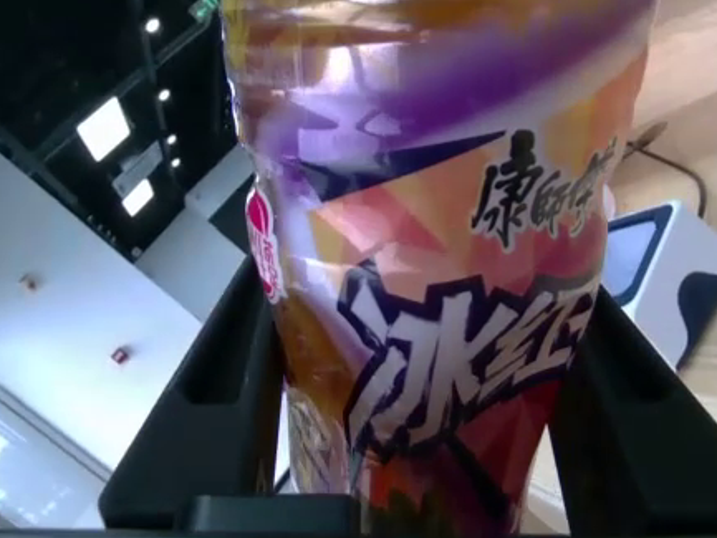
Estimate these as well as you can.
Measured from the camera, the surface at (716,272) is 38.8 cm away.
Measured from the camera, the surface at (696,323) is 37.8 cm away.
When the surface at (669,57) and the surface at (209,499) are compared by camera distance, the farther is the surface at (669,57).
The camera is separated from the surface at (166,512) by 6.5 cm.
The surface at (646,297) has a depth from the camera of 36.8 cm.
